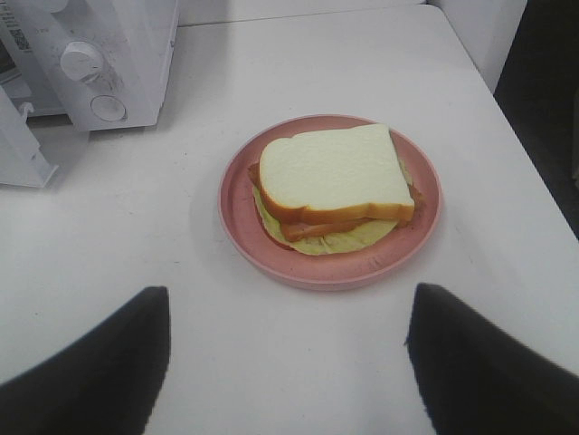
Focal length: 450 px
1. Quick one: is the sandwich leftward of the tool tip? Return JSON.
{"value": false}
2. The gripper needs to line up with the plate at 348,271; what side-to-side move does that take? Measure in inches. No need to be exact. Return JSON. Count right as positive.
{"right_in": 2}
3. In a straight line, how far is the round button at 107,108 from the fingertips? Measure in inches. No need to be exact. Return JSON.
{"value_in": 18}
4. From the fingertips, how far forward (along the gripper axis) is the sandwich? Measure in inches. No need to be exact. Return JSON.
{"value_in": 11}
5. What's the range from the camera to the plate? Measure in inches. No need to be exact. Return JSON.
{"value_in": 15}
